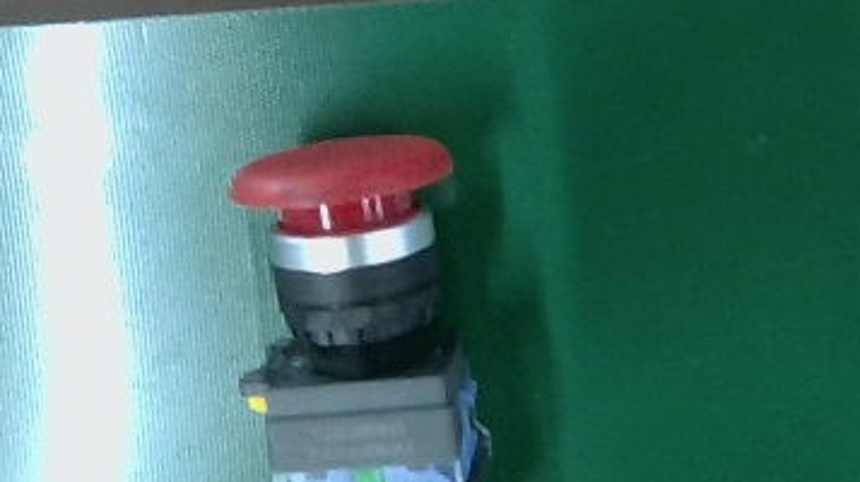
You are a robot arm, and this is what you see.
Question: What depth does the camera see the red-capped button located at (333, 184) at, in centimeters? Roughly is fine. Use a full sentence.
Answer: The z-distance from the camera to the red-capped button located at (333, 184) is 20 centimeters.

